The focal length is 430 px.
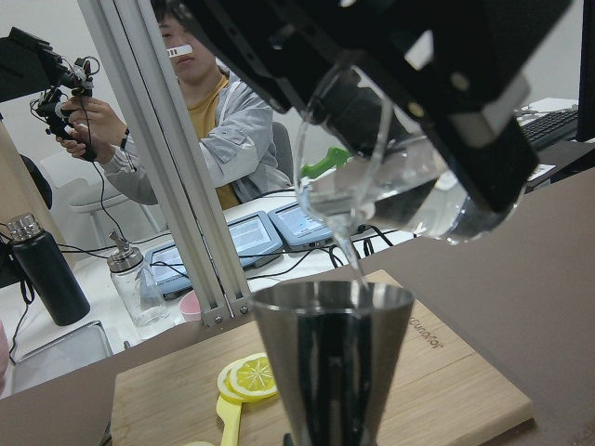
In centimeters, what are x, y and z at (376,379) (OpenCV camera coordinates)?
(2.0, 3.9, 11.0)

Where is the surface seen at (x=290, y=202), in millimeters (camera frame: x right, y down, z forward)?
(-19, -61, 1121)

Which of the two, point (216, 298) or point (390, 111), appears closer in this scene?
point (390, 111)

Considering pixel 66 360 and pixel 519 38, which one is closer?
pixel 519 38

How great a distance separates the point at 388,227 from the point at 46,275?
32.67 inches

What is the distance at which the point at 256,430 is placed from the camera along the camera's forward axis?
358 millimetres

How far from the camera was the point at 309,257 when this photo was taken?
843 mm

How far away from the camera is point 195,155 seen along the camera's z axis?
0.46 metres

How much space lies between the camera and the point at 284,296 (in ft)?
0.52

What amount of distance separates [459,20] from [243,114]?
112.6 centimetres

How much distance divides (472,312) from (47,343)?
0.76m

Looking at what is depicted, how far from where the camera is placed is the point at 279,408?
374 millimetres

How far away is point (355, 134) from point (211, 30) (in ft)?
0.22

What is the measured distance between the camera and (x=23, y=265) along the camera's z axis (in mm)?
796

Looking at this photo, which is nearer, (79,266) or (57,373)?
(57,373)

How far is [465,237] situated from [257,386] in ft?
0.95

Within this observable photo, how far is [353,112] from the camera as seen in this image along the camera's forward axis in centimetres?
15.3

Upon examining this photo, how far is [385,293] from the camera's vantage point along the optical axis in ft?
0.52

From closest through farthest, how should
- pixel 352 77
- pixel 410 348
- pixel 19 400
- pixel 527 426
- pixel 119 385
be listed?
pixel 352 77 < pixel 527 426 < pixel 410 348 < pixel 119 385 < pixel 19 400

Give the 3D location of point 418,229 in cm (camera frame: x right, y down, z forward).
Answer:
(4.4, 0.1, 15.8)

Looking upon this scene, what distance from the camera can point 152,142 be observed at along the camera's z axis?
0.45 metres

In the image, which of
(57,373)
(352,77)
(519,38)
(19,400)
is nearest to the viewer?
(519,38)

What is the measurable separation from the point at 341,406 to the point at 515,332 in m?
0.36
